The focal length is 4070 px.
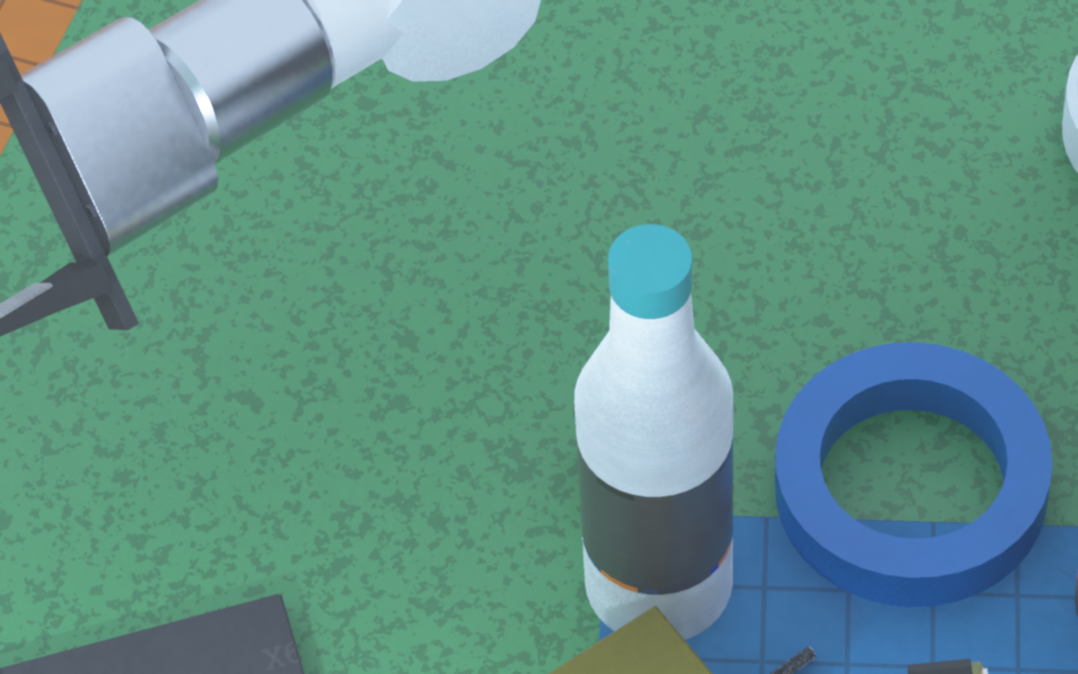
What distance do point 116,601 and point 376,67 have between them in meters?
0.287

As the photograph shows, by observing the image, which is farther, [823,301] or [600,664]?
[823,301]

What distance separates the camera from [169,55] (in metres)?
1.518

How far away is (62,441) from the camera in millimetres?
1702

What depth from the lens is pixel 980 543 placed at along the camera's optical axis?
162.9 cm

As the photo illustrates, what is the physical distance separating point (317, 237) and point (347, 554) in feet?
0.522

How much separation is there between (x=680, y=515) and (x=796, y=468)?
110 mm

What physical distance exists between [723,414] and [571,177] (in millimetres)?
264

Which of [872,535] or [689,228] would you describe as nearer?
[872,535]

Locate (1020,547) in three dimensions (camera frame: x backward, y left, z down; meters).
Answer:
(-1.638, -0.194, 0.085)

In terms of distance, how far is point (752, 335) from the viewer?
1.717 meters

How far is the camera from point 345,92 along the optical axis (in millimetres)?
1795

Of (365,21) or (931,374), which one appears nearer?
(365,21)

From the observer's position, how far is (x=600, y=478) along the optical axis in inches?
60.84

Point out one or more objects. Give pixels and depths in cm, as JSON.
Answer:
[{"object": "bottle", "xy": [655, 446], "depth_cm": 151.6}]

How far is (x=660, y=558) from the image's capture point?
157.9cm

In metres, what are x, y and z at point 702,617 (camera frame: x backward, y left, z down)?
(-1.630, -0.066, 0.112)

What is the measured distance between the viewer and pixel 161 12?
182.4 centimetres
